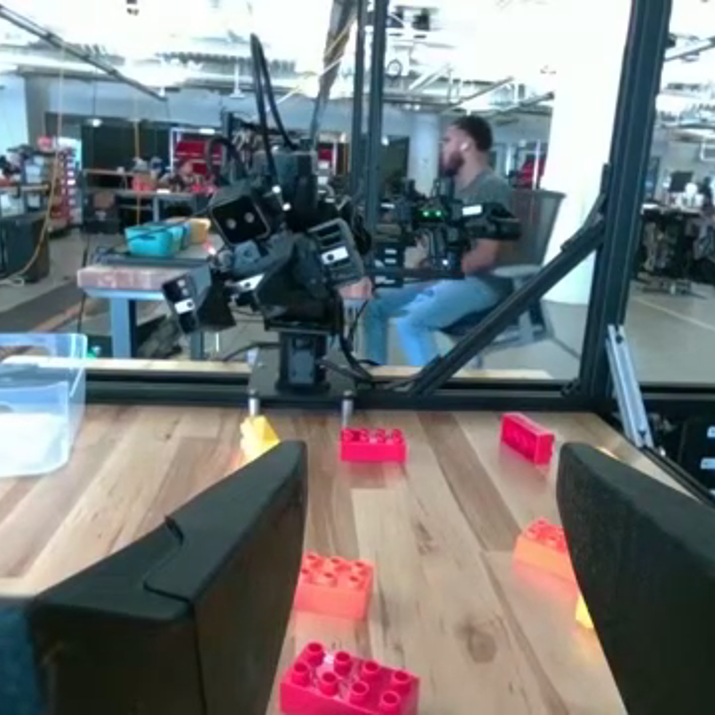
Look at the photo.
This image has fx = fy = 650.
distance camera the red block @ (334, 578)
40.1 centimetres
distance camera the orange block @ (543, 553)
46.4 centimetres
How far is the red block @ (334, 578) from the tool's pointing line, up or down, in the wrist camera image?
down by 20.8 centimetres
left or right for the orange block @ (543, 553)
right
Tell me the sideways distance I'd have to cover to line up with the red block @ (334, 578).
left by 4.3 centimetres
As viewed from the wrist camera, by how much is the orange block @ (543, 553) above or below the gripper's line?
down by 23.2 centimetres
